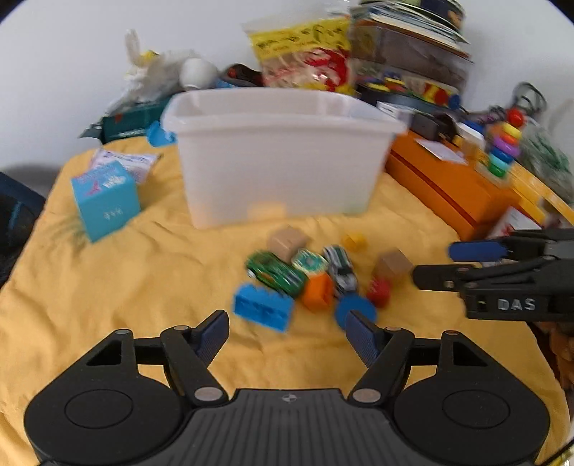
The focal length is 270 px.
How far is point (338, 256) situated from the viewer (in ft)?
0.894

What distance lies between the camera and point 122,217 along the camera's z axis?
29.0 centimetres

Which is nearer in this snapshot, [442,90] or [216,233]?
[216,233]

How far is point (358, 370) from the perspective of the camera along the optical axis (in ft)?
0.649

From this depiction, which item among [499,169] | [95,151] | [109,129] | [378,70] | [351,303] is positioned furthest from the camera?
[378,70]

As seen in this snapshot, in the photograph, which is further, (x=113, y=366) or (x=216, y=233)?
(x=216, y=233)

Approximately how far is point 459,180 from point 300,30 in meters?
0.526

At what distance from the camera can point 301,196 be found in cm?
31.7

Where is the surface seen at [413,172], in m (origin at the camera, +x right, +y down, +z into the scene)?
(0.226, -0.148, 0.424)

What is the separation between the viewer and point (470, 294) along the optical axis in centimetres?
12.5

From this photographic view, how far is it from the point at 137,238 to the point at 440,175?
438mm

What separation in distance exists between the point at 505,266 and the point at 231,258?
24.2cm

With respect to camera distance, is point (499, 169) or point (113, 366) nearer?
point (113, 366)

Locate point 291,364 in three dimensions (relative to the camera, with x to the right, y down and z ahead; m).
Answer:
(0.004, 0.087, 0.201)

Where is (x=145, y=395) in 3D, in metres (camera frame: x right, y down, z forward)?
(-0.036, 0.036, 0.055)

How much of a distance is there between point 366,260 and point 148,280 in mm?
233

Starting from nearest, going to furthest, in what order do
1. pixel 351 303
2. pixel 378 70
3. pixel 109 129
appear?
pixel 351 303 < pixel 109 129 < pixel 378 70

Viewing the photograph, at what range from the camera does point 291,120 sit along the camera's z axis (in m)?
0.229

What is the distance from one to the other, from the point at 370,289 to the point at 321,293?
5.1 centimetres

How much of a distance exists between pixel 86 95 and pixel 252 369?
830 millimetres

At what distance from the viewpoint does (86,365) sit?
6.1cm

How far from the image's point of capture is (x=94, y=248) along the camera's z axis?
259mm

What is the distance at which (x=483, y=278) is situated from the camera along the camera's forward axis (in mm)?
125
